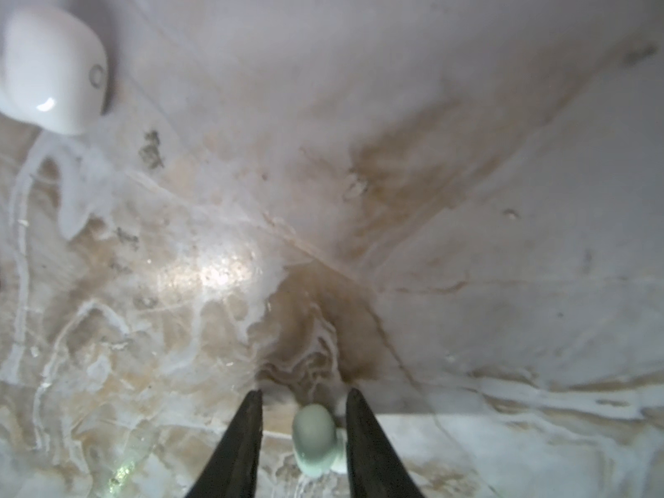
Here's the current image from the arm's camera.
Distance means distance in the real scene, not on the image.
est. distance point (x=349, y=352) to point (x=108, y=423) = 10 centimeters.
depth difference (point (x=49, y=459) farther than point (x=349, y=352)) = 3 centimeters.
point (x=108, y=423) camera distance = 10 centimeters.
point (x=313, y=284) ↔ point (x=185, y=96) distance = 5 centimeters.
point (x=170, y=432) z distance from camera = 11 centimeters.
point (x=313, y=284) depth value = 8 centimeters.
point (x=494, y=134) distance from viewpoint = 6 centimeters.
viewer distance to point (x=185, y=96) = 6 centimeters.
